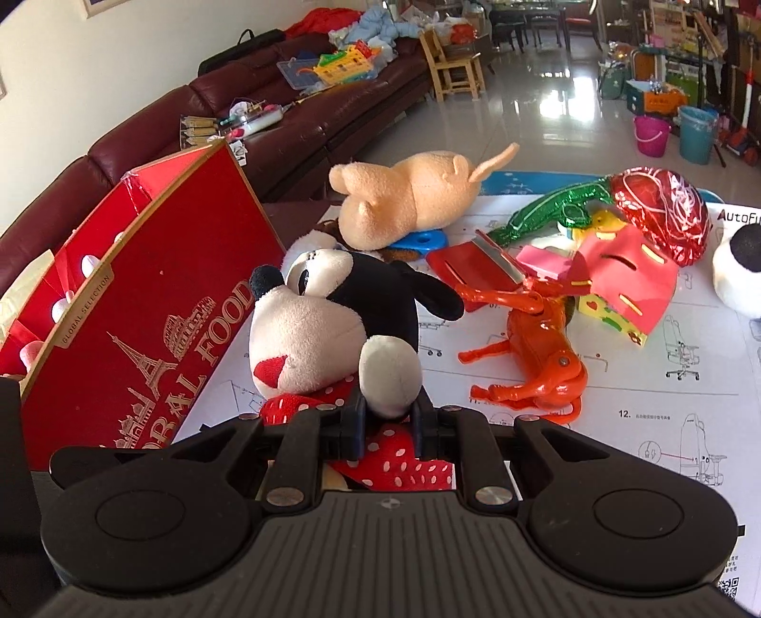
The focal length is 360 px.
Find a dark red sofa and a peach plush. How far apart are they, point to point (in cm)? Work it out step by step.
Dark red sofa: at (305, 130), depth ≈ 141.7 cm
Peach plush: at (408, 195), depth ≈ 37.7 cm
Offset in the image plane ≈ 77.8 cm
Depth offset = 141.7 - 37.7 = 104.0 cm
Distance = √(offset in the image plane² + depth offset²) = √(77.8² + 104.0²) = 129.9 cm
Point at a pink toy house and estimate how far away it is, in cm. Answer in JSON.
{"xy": [623, 284], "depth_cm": 21.9}
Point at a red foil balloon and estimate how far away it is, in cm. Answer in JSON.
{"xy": [661, 214], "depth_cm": 29.8}
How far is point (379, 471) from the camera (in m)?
0.110
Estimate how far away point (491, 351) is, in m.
0.301
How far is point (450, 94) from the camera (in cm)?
244.6
